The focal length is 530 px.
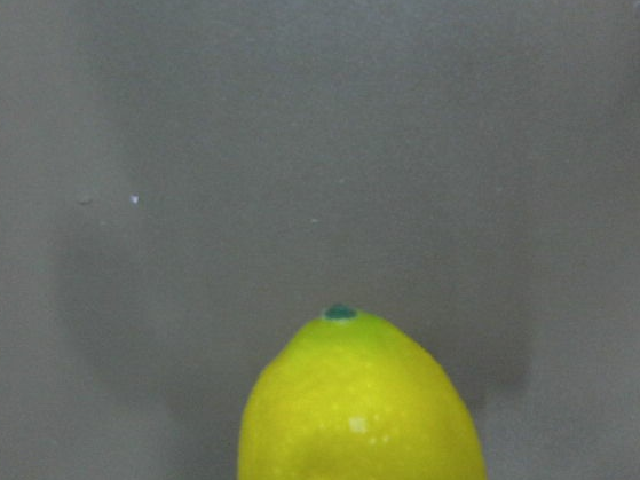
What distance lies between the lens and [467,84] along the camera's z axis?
15.7 centimetres

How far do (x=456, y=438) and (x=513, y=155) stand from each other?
3.33 inches

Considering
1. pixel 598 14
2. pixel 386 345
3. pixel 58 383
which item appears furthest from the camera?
pixel 58 383

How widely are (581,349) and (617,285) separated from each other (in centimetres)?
2.3

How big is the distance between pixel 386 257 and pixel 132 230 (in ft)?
0.26

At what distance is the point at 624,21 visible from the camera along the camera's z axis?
0.506 ft

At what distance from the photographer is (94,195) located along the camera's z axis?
0.17 meters

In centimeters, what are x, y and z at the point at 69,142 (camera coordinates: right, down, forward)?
(-7.8, -3.0, 16.3)

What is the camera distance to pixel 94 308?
0.559 ft

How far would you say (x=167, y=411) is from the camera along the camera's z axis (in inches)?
6.89

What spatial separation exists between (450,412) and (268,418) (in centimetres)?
4.4

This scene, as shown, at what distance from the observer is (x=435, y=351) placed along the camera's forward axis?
0.17 metres

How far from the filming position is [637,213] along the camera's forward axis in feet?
0.53

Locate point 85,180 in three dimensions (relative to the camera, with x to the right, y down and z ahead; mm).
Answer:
(-73, -19, 164)

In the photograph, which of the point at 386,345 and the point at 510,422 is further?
the point at 510,422

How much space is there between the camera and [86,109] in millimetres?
161

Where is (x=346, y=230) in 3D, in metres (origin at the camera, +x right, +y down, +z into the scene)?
(0.008, -0.003, 0.165)

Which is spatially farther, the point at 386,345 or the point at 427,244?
the point at 427,244

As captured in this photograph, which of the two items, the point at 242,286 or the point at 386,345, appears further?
the point at 242,286

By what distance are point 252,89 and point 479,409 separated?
0.405 feet

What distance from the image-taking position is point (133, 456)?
178 mm

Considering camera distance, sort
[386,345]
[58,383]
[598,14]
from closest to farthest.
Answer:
[386,345], [598,14], [58,383]

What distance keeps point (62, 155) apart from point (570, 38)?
158 mm
